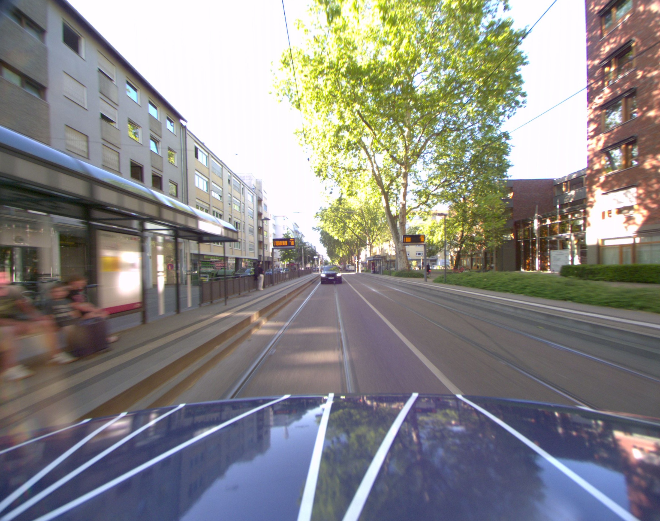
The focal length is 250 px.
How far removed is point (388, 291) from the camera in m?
16.1

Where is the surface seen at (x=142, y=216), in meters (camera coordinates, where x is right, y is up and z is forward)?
(-3.22, 0.74, 4.32)

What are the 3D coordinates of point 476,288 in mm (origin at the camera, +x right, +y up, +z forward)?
(7464, -1424, 12561)

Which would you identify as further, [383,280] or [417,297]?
[383,280]

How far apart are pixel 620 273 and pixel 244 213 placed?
39783mm

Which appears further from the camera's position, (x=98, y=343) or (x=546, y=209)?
(x=546, y=209)

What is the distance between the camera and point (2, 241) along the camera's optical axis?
10.4 metres

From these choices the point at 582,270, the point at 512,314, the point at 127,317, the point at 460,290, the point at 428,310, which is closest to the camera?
the point at 127,317

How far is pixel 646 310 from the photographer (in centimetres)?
589

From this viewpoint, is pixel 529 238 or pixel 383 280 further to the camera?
pixel 529 238

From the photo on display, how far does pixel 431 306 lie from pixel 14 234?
17950 millimetres

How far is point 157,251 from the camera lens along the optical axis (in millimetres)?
6561

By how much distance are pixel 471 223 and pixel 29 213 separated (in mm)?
35895

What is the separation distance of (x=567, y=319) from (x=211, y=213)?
2975 centimetres

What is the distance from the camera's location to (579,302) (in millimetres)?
7291

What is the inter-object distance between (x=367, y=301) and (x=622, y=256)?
1861 centimetres

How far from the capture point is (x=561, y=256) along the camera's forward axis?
19485mm

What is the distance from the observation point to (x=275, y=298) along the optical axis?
10.7 meters

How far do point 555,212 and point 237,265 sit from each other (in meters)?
41.6

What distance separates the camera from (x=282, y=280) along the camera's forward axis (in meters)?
22.2

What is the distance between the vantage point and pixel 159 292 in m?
6.56

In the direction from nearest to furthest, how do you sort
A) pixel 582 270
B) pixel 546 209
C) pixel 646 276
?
pixel 646 276 < pixel 582 270 < pixel 546 209

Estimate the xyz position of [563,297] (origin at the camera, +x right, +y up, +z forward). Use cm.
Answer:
(749, -120, 785)
